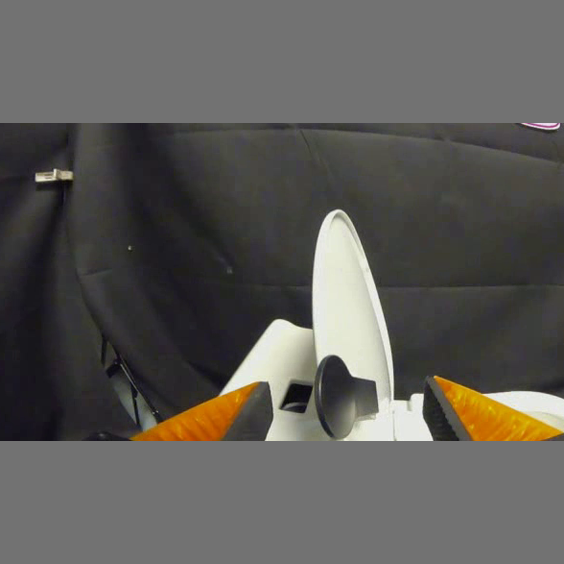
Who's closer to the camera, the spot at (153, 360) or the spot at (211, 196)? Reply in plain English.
The spot at (211, 196), it seems.

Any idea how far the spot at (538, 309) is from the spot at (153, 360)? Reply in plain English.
Looks like 115.4 centimeters.

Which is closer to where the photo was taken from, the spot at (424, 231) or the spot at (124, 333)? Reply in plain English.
The spot at (424, 231).

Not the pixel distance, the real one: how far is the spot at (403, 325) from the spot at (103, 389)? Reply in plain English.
Straight line: 97.3 centimeters.

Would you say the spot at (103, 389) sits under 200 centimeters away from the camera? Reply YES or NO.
YES

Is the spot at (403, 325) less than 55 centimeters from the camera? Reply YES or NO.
NO

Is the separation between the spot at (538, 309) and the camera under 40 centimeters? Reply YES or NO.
NO

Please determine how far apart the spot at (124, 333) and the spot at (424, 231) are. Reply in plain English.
Approximately 91.7 centimeters.

